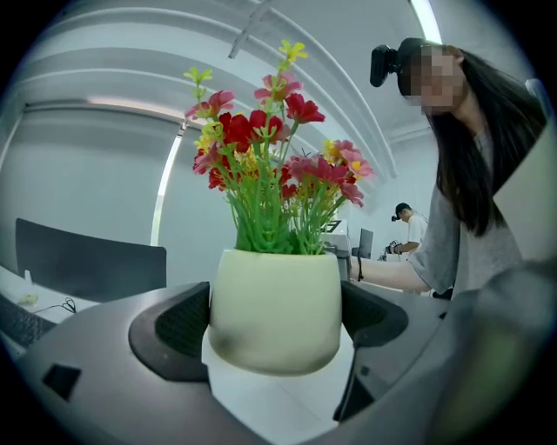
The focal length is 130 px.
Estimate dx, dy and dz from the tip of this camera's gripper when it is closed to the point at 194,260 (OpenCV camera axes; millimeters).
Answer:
(-543, 196, 622)

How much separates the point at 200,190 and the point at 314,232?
88.9 centimetres

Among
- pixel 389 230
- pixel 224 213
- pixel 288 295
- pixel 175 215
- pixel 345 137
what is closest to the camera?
pixel 288 295

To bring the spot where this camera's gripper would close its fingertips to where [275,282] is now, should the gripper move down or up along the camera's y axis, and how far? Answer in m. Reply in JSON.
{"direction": "up", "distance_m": 0.020}

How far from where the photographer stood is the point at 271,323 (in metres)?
0.060

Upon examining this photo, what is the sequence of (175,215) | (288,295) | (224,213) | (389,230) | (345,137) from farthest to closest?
(389,230), (345,137), (224,213), (175,215), (288,295)

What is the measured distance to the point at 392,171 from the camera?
1.591m

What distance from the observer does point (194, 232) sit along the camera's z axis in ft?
2.435

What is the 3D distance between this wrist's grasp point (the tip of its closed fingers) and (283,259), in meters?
0.052

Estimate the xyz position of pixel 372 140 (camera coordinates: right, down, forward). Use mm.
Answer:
(1002, -874, 1107)

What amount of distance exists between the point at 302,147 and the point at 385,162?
129.1 cm

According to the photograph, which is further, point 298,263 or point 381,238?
point 381,238

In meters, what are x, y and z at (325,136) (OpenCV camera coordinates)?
(0.459, -0.843, 1.139)

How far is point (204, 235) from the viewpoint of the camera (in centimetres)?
77.8

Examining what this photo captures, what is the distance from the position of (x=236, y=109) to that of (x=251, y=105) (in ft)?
0.425

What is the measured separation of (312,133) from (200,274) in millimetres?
1468

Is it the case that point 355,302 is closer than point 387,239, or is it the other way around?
point 355,302

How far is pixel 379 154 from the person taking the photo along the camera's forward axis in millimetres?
1310

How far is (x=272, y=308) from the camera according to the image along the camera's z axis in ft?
0.205

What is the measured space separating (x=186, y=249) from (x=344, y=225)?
0.858m

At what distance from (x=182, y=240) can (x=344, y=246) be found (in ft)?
2.823

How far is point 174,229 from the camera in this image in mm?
672

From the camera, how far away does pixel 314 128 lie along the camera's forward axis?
1.038 metres

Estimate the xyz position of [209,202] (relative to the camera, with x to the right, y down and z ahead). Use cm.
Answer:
(-46.0, -12.7, 80.5)

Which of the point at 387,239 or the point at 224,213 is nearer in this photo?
the point at 224,213

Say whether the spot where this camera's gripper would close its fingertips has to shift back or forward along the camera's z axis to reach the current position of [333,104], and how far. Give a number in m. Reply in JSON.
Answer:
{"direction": "forward", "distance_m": 0.682}

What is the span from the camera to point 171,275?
63.7cm
